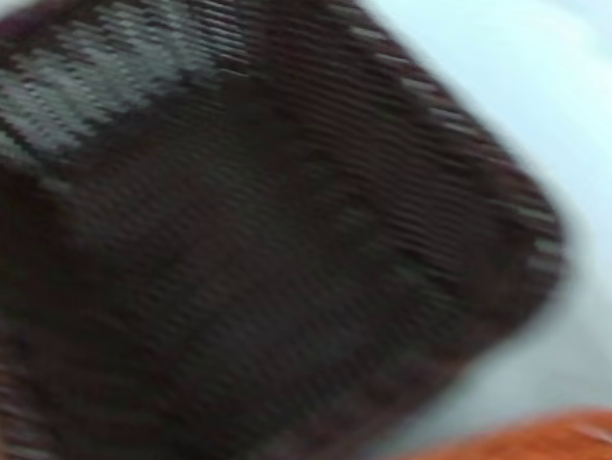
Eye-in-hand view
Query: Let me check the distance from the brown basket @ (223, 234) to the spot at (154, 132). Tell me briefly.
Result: roughly 84 mm
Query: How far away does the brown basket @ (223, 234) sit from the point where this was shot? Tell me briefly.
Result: 418 mm.
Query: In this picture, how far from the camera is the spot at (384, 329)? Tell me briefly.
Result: Looks like 372 mm.
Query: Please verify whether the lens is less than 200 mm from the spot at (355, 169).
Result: no
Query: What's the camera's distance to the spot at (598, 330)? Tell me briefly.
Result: About 358 mm from the camera.
